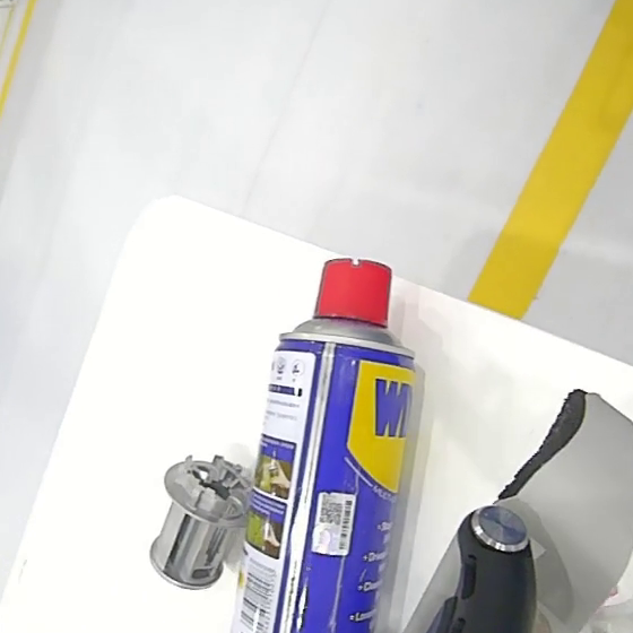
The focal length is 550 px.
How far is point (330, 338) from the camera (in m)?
0.223
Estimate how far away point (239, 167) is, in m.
1.368
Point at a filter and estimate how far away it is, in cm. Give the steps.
Pixel: (196, 526)
Endpoints: (188, 587), (212, 459)
Size in pixels = sqrt((212 - 188)**2 + (587 - 459)**2) = 130 px
Actual size ~ 7.2 cm
Distance from the camera = focal length * actual size / size in pixels = 550 * 7.2 / 130 = 30.5 cm
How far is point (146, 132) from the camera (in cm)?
165.2
